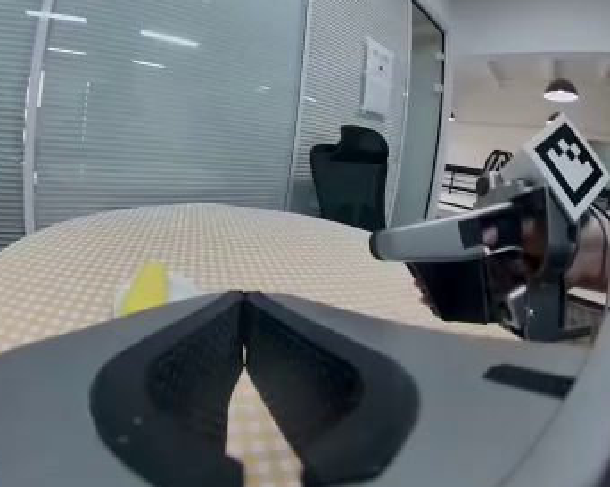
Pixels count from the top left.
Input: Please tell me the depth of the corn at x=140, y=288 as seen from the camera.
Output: around 13 inches
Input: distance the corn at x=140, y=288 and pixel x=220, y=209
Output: around 23 inches
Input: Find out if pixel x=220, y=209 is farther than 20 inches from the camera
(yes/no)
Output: yes
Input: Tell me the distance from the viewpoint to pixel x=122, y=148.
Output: around 28 inches
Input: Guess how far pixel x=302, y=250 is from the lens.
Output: around 26 inches
